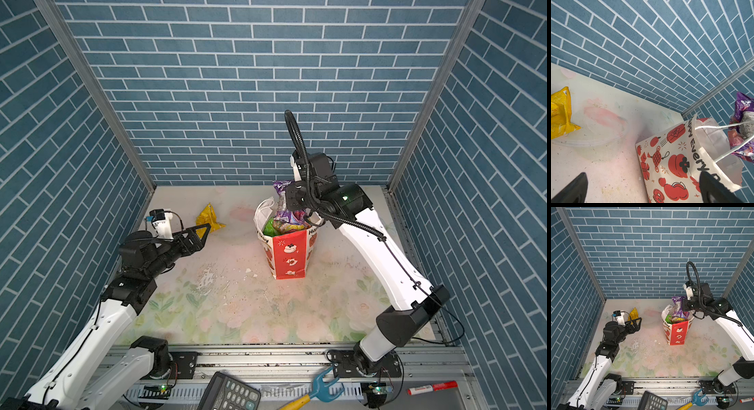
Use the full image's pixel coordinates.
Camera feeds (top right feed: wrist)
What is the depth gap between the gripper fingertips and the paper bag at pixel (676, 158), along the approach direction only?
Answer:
13.2 centimetres
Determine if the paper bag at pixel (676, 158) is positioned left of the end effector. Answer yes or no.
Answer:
No
